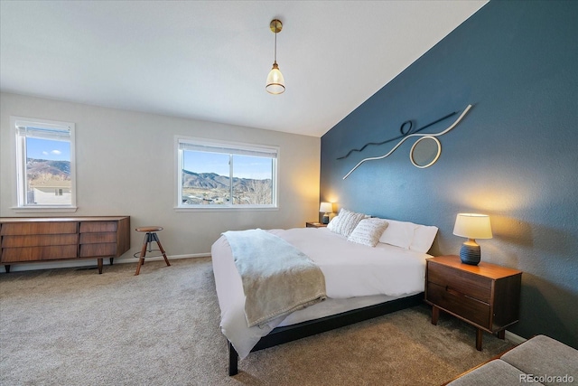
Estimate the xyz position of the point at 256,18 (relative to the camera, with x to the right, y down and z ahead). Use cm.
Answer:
(-33, -174, 212)

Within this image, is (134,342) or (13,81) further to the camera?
(13,81)

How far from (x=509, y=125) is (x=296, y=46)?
227 cm

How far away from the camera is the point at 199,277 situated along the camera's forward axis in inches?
119

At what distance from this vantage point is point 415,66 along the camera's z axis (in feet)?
9.22

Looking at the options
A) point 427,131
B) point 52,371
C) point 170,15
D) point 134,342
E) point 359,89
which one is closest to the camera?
point 52,371

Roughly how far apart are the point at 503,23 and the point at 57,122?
18.6 feet

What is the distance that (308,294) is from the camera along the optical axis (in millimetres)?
1613

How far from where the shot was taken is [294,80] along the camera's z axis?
304cm

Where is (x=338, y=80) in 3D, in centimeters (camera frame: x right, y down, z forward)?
(73, -165, 313)

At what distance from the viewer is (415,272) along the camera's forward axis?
6.94 feet

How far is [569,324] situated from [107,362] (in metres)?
3.41

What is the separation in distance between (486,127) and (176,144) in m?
4.35

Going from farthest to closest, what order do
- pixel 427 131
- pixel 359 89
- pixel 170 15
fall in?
pixel 359 89 > pixel 427 131 > pixel 170 15

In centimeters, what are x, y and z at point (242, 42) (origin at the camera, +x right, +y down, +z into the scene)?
(-52, -168, 238)

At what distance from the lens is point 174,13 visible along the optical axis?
6.63ft

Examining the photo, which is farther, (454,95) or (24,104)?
(24,104)

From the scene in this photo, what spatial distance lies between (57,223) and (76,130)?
4.78 ft

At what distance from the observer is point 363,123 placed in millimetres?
3707

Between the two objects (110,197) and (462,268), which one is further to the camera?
(110,197)

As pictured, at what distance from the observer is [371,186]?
3.50 metres

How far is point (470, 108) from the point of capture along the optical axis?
7.25ft

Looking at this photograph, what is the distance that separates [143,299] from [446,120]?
13.1ft
